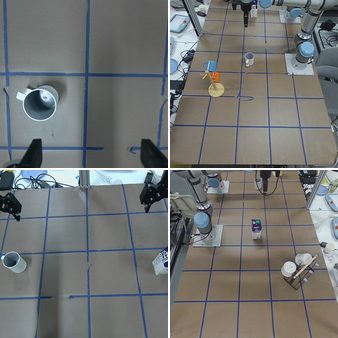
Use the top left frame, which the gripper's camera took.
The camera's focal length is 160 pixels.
What is the Euclidean distance from the gripper fingertips to the cup at 40,104?
1: 0.367 meters
2: 0.580 meters
-> 1
